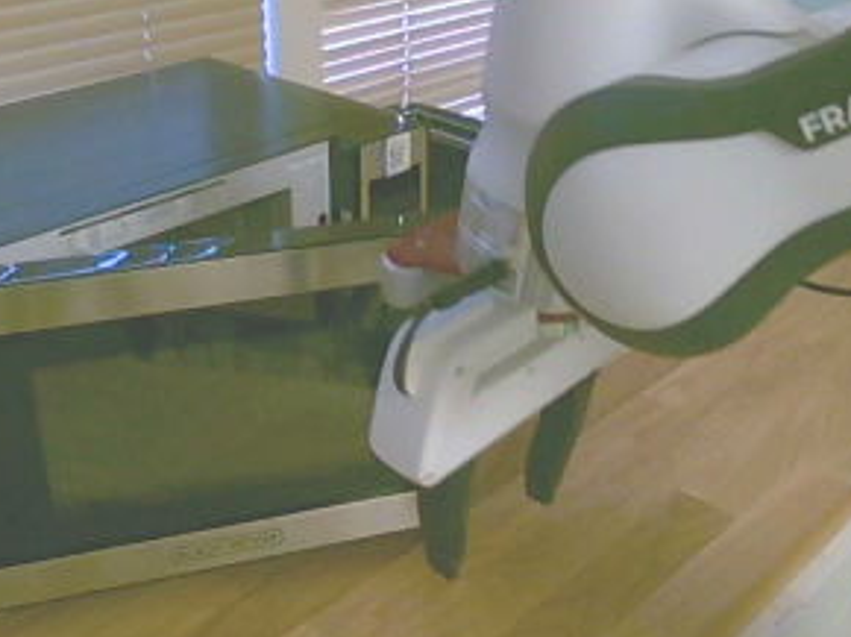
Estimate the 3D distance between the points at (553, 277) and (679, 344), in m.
0.049
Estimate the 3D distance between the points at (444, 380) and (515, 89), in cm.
12.9
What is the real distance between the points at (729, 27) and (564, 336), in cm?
18.8
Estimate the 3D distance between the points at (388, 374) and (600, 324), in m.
0.141
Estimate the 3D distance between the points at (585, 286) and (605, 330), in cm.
2.1
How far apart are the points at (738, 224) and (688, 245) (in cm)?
1.7
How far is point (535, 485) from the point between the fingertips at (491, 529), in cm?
4.1
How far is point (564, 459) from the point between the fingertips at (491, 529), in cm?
5.8
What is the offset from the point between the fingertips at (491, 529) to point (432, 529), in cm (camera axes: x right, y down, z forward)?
-3.5, -1.2, -4.8
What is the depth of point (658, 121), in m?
0.377
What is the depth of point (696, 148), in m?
0.369
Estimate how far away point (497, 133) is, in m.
0.514
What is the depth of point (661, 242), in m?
0.377
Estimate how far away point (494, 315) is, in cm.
53.1
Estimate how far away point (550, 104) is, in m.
0.486
